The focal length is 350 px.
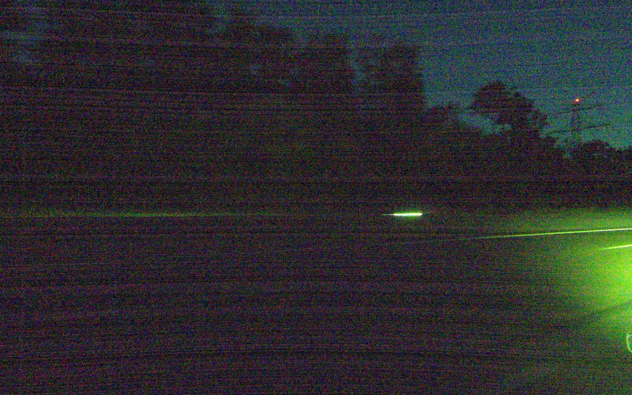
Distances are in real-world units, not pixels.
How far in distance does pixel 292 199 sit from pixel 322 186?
3.65m

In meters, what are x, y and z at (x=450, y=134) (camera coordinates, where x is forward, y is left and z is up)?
(45.51, -17.64, 7.89)

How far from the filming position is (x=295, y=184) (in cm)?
3851

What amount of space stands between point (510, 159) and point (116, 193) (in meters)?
55.9

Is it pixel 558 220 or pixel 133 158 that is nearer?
pixel 558 220

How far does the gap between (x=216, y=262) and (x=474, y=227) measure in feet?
41.7

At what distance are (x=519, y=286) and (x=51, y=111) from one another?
146 ft

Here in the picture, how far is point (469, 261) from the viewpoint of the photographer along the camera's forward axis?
8710 mm

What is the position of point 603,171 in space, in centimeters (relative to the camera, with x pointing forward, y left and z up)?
(7259, -5978, 509)

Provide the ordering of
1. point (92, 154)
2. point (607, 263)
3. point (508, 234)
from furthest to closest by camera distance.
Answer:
point (92, 154) > point (508, 234) > point (607, 263)

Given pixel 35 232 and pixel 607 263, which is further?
pixel 607 263

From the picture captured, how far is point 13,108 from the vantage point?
3565 centimetres

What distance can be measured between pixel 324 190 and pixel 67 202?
23.8 metres

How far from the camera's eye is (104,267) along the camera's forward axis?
698 cm

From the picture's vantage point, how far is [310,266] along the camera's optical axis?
300 inches

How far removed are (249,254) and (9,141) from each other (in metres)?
27.1

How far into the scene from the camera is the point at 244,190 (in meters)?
33.4

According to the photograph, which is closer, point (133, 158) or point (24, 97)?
point (133, 158)

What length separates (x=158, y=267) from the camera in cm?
710

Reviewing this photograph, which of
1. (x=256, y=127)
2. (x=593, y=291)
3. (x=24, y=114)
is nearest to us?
(x=593, y=291)

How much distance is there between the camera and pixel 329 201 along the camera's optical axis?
40.8m

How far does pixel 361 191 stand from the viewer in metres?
41.5

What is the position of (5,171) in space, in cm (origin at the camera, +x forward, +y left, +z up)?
(2536, 2305, 188)
